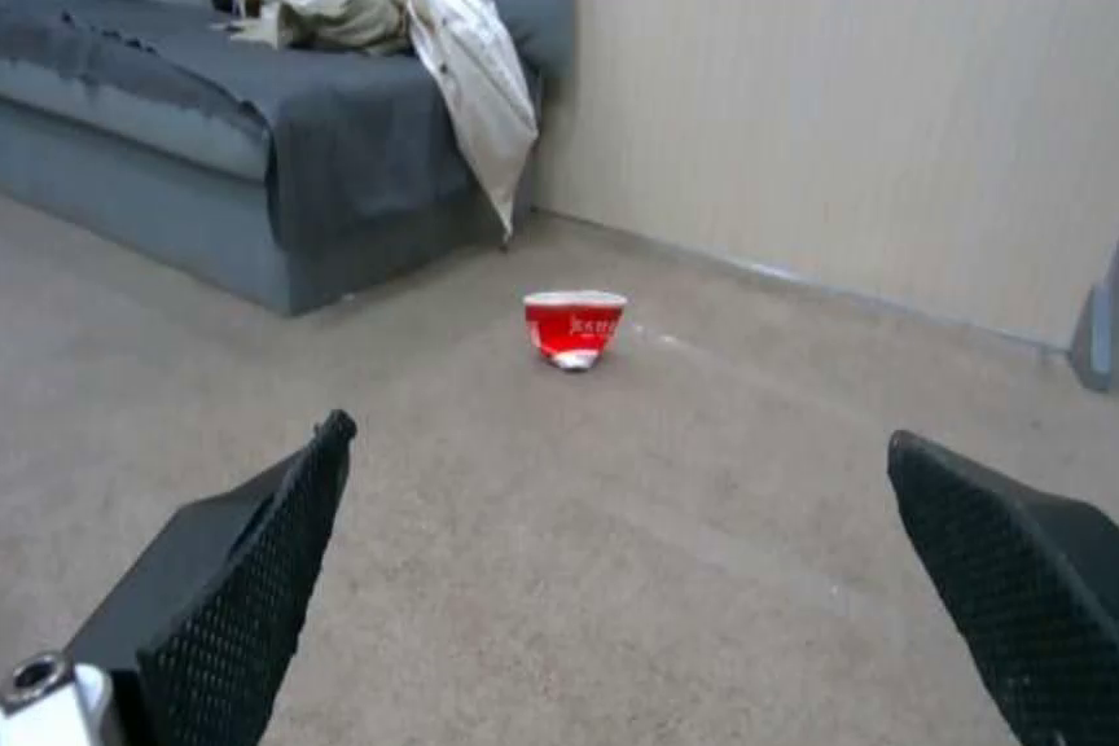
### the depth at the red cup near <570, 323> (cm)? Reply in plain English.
Along the camera's viewing axis, the red cup near <570, 323> is 94.9cm out.

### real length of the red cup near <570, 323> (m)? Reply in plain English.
Judging from the image, the red cup near <570, 323> is about 0.127m long.

